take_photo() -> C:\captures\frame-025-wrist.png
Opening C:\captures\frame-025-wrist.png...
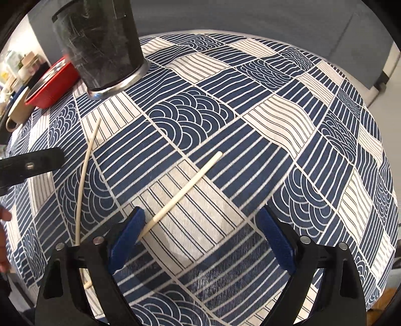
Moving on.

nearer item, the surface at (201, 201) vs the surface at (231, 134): The surface at (201, 201).
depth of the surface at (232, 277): 3.7 inches.
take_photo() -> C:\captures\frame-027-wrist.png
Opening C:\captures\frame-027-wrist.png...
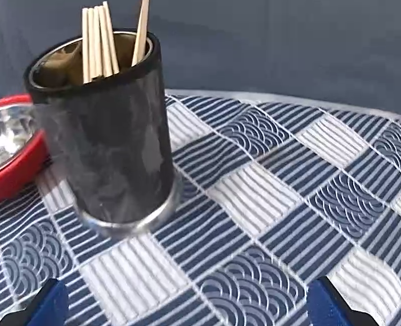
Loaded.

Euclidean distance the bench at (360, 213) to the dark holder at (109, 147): 10.2 inches.
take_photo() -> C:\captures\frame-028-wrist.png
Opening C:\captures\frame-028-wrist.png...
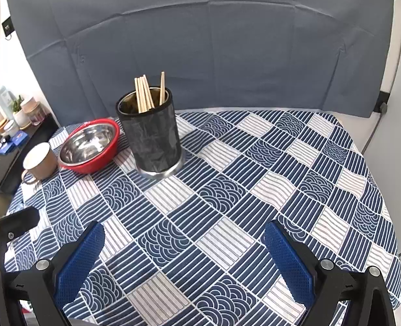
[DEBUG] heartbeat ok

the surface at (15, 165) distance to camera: 16.1 inches.
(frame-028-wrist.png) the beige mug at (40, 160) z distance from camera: 15.5 inches.
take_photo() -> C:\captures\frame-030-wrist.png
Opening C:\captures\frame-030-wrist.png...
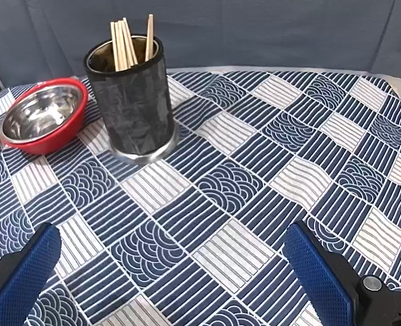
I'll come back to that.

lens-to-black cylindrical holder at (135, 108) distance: 13.5 inches.
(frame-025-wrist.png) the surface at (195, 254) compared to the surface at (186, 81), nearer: The surface at (195, 254).
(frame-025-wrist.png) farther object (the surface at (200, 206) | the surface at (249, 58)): The surface at (249, 58).
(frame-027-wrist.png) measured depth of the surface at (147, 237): 11.2 inches.
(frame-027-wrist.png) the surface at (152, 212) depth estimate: 11.4 inches.
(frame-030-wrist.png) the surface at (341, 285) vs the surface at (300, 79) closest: The surface at (341, 285).
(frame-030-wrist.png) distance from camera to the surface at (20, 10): 17.0 inches.
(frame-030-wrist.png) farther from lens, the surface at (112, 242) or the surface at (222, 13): The surface at (222, 13).
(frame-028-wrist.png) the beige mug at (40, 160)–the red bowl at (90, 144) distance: 5.9 inches.
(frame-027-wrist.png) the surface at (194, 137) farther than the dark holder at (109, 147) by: 6.7 inches.
